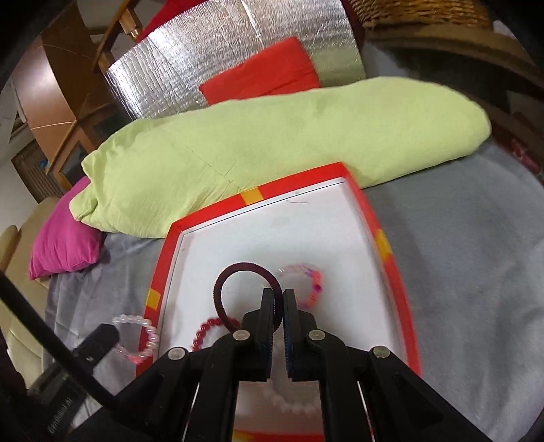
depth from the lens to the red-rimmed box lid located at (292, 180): 0.25 metres.
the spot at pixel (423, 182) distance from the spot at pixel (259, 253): 0.23 metres.
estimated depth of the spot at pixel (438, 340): 0.11 metres.
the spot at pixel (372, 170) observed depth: 0.23 metres.
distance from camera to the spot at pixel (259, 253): 0.23 metres.
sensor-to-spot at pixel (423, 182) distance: 0.22 metres.
